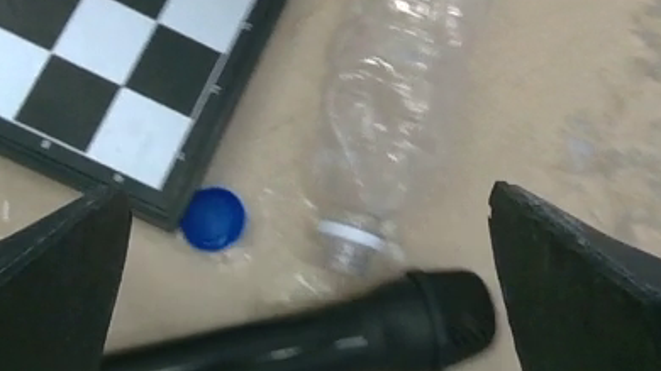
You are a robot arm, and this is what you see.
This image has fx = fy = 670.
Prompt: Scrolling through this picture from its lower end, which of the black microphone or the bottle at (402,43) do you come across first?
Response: the black microphone

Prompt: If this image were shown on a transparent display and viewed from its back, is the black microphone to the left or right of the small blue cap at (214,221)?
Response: left

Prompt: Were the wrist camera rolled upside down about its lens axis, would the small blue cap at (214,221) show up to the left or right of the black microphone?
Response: right

